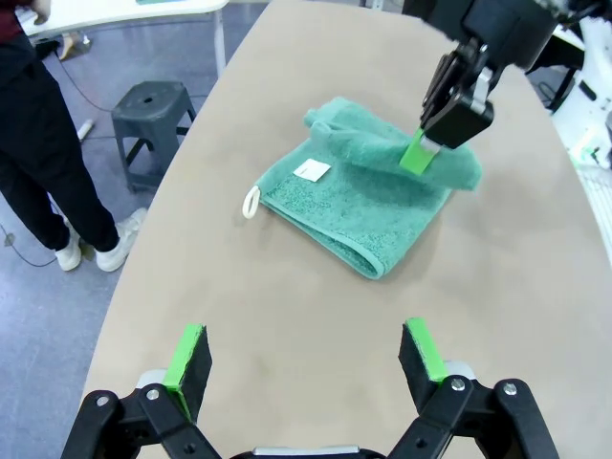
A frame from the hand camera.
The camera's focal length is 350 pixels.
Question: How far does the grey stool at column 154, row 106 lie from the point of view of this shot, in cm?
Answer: Approximately 116.7 cm

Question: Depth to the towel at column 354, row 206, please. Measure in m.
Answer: Approximately 0.347 m

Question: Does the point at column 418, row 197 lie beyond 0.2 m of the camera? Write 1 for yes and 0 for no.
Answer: 1

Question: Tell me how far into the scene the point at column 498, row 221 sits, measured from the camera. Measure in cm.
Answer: Approximately 36.9 cm

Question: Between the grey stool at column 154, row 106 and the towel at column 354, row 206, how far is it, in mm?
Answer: Approximately 1122 mm

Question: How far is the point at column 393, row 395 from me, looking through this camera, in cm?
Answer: Approximately 26.2 cm

